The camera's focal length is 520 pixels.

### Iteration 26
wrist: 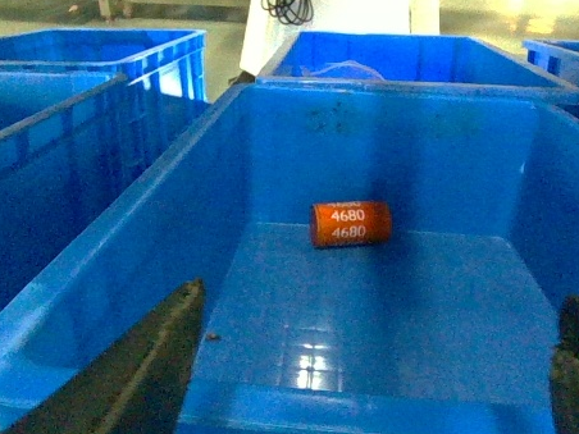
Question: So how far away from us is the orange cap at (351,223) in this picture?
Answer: 52.7 centimetres

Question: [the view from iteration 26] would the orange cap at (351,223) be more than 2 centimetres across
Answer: yep


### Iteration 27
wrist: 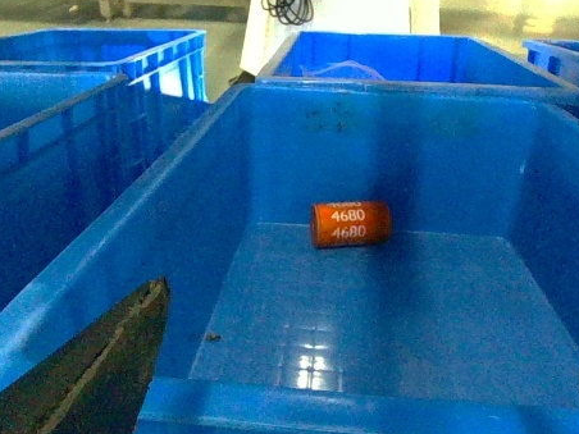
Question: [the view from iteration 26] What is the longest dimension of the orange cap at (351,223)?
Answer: 8.5 centimetres

